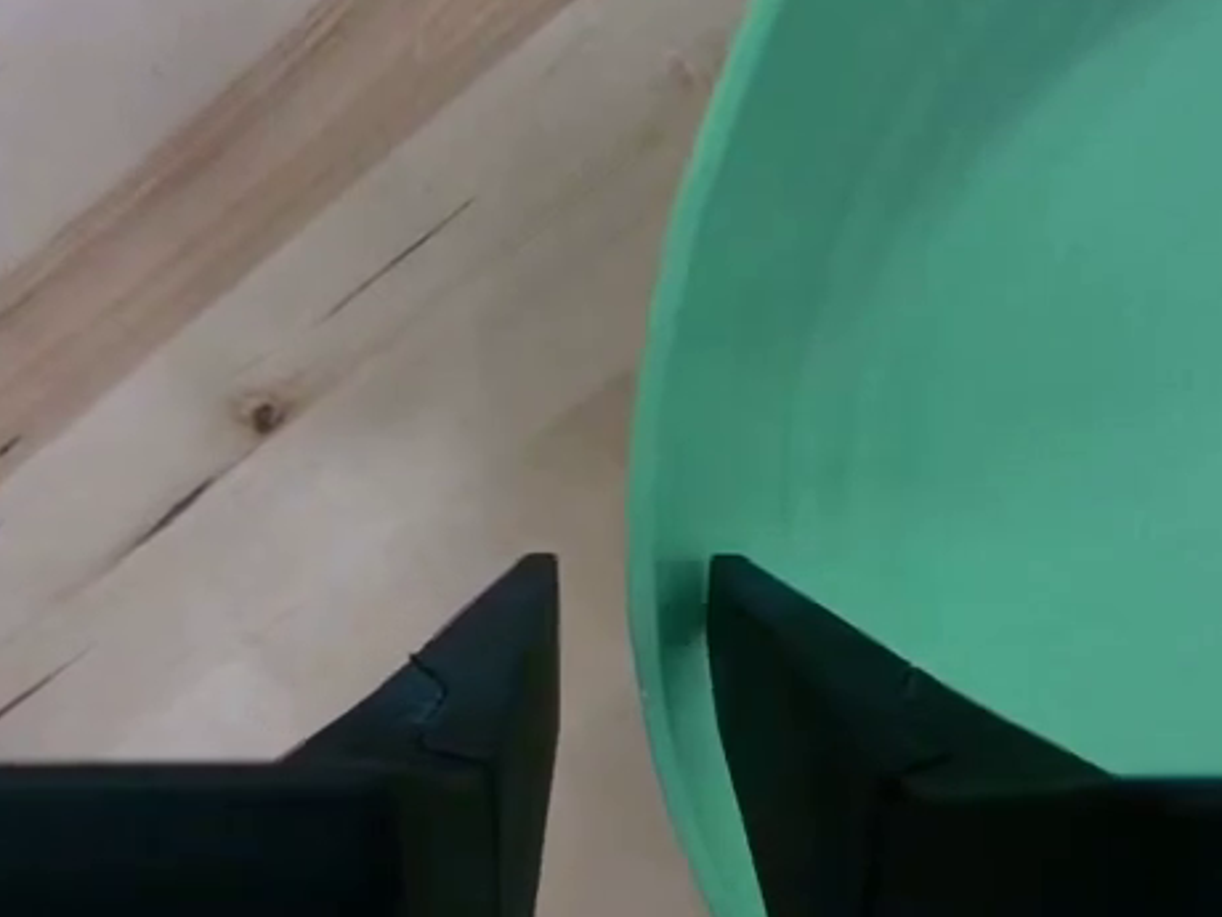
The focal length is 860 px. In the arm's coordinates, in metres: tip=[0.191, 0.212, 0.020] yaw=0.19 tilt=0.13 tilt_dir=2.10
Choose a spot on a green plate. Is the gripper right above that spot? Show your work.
Green plate: pixel (1040, 365)
Spot straight below the gripper: (646, 600)
Gap right in the picture ≈ 0.054 m
Gap up in the picture ≈ 0.027 m
Picture right, in the arm's axes = (cos(yaw), sin(yaw)) = (cos(0.19), sin(0.19)) = (0.982, 0.189)
Picture up, in the arm's axes = (-sin(yaw), cos(yaw)) = (-0.189, 0.982)
Move = gap right · picture right + gap up · picture up = 0.054 · (0.982, 0.189) + 0.027 · (-0.189, 0.982) = (0.048, 0.037) m
New position = tip + move = (0.191, 0.212) + (0.048, 0.037) = (0.239, 0.249) m
Length of the move = √(0.048² + 0.037²) = 0.061 m
Lined up (within 0.02 m)? 0.061 ≥ 0.02, so no
